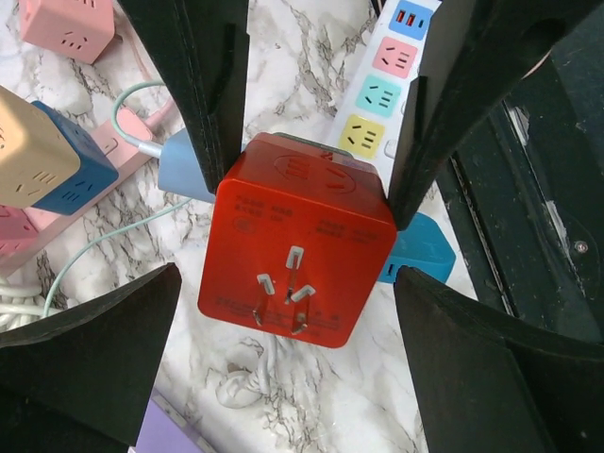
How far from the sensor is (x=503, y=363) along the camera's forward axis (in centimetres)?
7.0

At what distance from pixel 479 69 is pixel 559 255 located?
32.9 cm

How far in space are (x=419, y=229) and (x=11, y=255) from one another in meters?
0.335

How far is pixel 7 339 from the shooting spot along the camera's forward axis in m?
0.079

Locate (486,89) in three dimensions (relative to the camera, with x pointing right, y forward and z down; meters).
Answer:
(0.042, 0.085, -0.033)

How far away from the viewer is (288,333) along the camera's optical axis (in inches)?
5.54

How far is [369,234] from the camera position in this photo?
0.391ft

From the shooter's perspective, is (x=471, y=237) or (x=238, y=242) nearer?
(x=238, y=242)

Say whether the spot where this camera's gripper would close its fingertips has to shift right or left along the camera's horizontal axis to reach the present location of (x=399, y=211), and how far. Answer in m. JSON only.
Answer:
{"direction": "right", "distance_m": 0.038}

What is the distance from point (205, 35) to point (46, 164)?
20.1cm

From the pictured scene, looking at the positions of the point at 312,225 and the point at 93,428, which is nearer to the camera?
the point at 93,428

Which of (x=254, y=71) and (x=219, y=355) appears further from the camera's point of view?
(x=254, y=71)

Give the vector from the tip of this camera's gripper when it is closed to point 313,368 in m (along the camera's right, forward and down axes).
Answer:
(0.015, 0.178, 0.103)

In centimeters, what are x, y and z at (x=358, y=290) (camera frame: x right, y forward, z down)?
(1.9, 12.9, 2.1)

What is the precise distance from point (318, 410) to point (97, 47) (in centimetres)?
39.6

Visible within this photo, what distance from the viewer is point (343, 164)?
0.152 m

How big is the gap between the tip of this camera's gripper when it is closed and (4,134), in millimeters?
193

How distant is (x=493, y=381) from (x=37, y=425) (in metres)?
0.090

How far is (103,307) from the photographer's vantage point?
0.100 meters

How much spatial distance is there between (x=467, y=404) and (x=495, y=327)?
0.063 feet

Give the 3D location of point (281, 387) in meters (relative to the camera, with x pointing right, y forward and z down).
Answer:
(-0.020, 0.326, 0.138)

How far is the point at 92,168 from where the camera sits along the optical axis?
0.292 m

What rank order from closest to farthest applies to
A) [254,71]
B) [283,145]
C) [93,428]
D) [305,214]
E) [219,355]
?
[93,428]
[305,214]
[283,145]
[219,355]
[254,71]

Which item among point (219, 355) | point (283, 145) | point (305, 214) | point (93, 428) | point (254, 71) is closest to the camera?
point (93, 428)

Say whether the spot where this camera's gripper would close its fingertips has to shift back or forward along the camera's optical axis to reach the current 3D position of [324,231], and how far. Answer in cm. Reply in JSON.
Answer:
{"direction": "back", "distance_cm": 3.0}

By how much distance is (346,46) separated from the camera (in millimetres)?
374

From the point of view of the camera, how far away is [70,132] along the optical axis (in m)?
0.284
